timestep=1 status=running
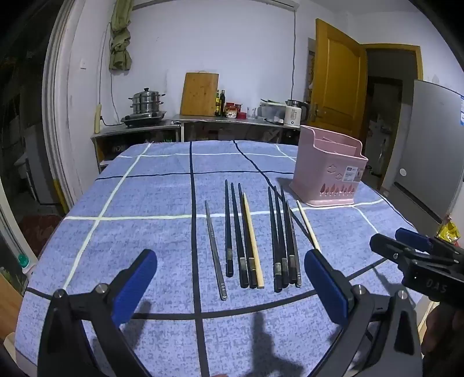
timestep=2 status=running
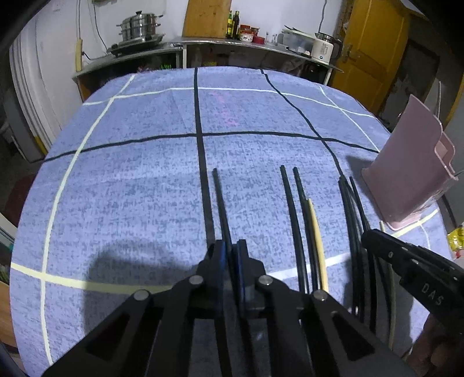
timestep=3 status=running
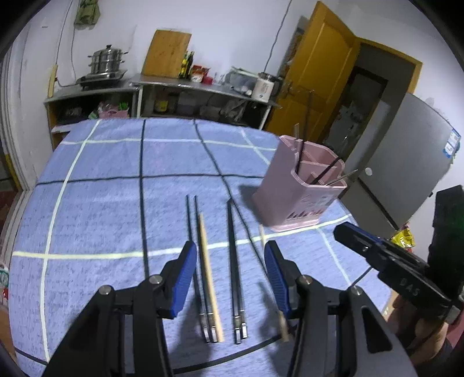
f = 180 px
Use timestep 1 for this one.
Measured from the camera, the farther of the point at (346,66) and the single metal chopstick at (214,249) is the point at (346,66).
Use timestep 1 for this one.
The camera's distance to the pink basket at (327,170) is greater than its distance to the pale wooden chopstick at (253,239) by 0.053 metres.
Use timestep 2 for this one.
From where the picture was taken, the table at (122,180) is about 0.145 metres away.
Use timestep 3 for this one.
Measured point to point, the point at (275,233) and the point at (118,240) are 0.253 metres apart.
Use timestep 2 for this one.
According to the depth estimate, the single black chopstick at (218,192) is 0.151 metres from the camera.
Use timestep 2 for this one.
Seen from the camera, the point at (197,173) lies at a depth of 0.159 metres.
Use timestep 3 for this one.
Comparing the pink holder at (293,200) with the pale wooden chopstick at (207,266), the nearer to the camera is the pale wooden chopstick.
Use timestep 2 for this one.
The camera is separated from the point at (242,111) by 0.232 metres.
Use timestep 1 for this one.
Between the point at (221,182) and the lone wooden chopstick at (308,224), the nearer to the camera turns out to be the lone wooden chopstick at (308,224).
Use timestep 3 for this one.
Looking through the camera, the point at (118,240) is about 0.206 metres away.
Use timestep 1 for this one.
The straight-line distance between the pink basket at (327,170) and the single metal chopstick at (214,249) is 0.236 metres.
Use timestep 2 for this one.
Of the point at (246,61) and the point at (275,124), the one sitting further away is the point at (246,61).
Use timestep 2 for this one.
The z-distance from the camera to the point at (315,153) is 0.196 metres.
